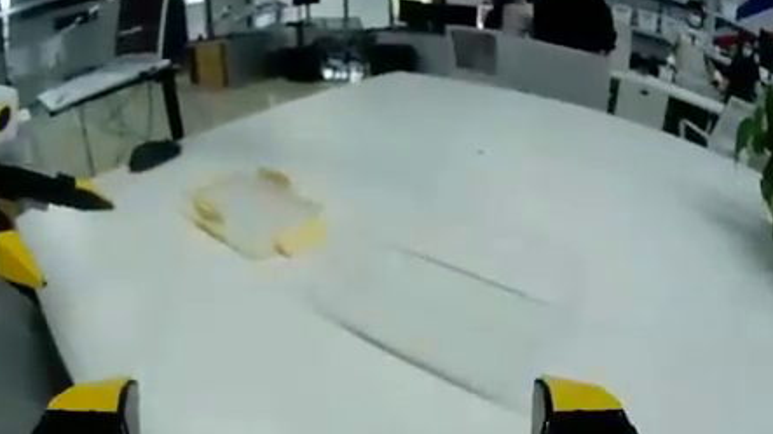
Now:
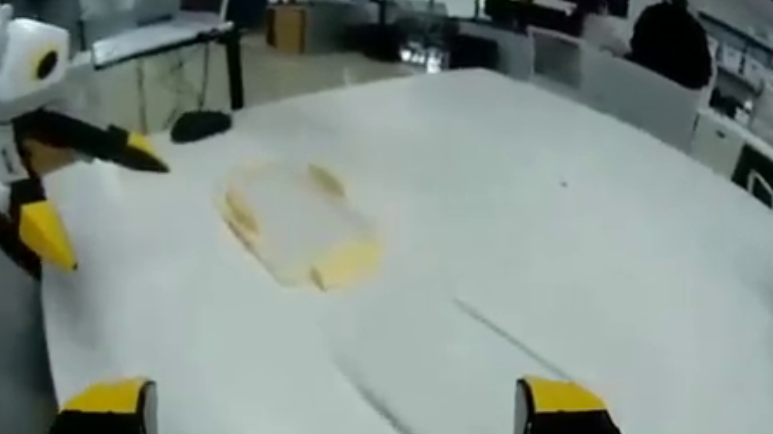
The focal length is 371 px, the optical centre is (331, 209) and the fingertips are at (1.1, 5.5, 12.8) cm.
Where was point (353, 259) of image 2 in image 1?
[309, 233]
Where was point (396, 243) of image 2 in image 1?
[344, 216]
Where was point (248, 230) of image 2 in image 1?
[215, 225]
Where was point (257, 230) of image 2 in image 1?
[223, 223]
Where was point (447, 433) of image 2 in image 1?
[425, 344]
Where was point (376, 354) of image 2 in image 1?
[344, 297]
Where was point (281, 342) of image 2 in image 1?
[261, 301]
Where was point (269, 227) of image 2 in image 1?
[233, 219]
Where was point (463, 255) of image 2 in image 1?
[405, 217]
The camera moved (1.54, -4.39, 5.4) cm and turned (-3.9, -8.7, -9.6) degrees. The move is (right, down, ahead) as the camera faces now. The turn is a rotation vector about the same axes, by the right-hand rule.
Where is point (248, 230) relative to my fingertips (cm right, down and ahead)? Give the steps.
In image 1: (215, 225)
Lens distortion: small
With the camera's turn undone = (215, 225) rotated by (3.9, 8.7, 9.6) degrees = (275, 185)
Disparity in y = 185 - 230 = -45 px
Pixels from centre = 185 - 209 = -24 px
Depth = (focal length · move down - pixels from centre · move ahead) / disparity = (371 · (-4.39) - (-24) · 5.4) / (-45) = (-1628.69 - (-129.6)) / (-45) = -1499.09 / (-45) = 33.3 cm
Right of the camera = (x - centre x) · depth / focal length = (248 - 331) · 33.3 / 371 = -7.4 cm
Down from the camera = (y - centre y) · depth / focal length = (230 - 209) · 33.3 / 371 = 1.9 cm
From the fingertips = (right, down, depth) - fingertips = (-7.4, 1.9, 33.3) - (1.1, 5.5, 12.8) = (-8.5, -3.6, 20.5) cm
Is that point where the fingertips would close? no
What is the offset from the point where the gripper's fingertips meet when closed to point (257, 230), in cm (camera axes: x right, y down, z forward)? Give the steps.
In image 1: (223, 223)
Lens distortion: small
With the camera's turn undone = (223, 223) rotated by (3.9, 8.7, 9.6) degrees = (283, 185)
Disparity in y = 185 - 230 = -45 px
Pixels from centre = 185 - 209 = -24 px
Depth = (focal length · move down - pixels from centre · move ahead) / disparity = (371 · (-4.39) - (-24) · 5.4) / (-45) = (-1628.69 - (-129.6)) / (-45) = -1499.09 / (-45) = 33.3 cm
Right of the camera = (x - centre x) · depth / focal length = (257 - 331) · 33.3 / 371 = -6.6 cm
Down from the camera = (y - centre y) · depth / focal length = (230 - 209) · 33.3 / 371 = 1.9 cm
From the fingertips = (right, down, depth) - fingertips = (-6.6, 1.9, 33.3) - (1.1, 5.5, 12.8) = (-7.7, -3.6, 20.5) cm
Is that point where the fingertips would close? no
